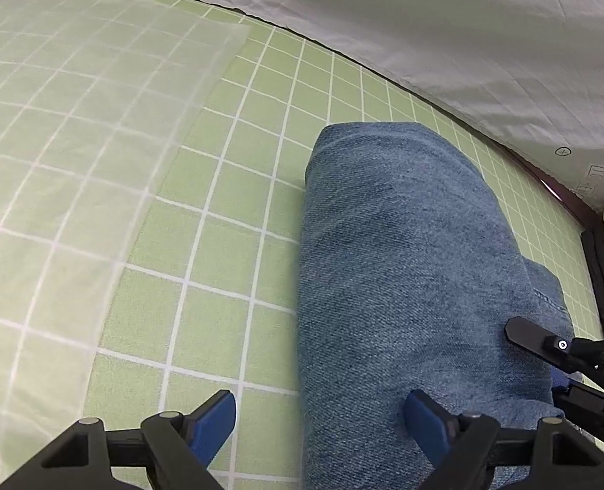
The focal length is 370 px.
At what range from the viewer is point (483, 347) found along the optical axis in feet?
0.56

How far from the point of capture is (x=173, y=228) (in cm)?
19.8

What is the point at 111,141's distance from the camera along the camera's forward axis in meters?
0.21

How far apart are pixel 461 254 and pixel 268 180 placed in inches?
5.26

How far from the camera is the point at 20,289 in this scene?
5.56 inches

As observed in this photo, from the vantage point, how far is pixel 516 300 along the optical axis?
20.1 cm

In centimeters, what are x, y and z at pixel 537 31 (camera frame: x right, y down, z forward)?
(28.5, -28.9, 33.8)

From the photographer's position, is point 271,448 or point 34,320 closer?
point 34,320

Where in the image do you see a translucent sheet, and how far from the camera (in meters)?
(49, 149), 0.184 meters

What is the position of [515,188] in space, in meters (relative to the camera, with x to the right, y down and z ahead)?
(0.310, -0.095, 0.479)

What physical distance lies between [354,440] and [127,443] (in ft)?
0.29

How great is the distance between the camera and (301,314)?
7.05 inches

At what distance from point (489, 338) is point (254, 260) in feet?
0.46

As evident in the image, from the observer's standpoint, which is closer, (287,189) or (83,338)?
(83,338)

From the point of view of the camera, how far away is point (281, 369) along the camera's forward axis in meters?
0.19

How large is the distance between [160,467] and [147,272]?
0.423ft

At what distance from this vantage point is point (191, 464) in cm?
6.6

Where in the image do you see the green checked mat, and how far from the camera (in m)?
[232,228], 0.217 m

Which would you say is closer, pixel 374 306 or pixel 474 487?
pixel 474 487
